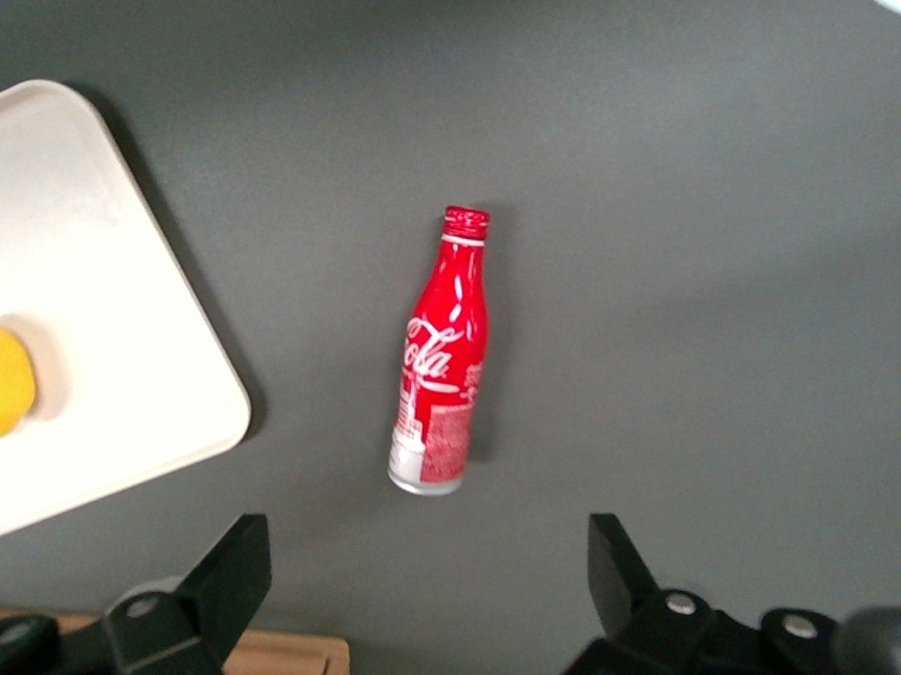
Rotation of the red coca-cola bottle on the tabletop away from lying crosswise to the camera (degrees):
82
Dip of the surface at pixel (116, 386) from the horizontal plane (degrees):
0
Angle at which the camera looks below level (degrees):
75
